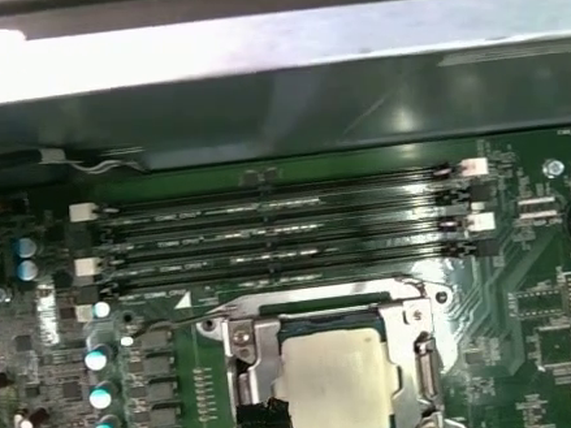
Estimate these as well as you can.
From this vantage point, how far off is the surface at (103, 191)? 20.1 centimetres
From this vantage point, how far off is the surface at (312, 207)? 20.8 centimetres
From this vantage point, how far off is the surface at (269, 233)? 20.6 centimetres
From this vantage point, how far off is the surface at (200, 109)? 12.6 centimetres
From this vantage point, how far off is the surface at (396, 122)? 17.6 centimetres
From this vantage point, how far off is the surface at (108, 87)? 5.8 centimetres
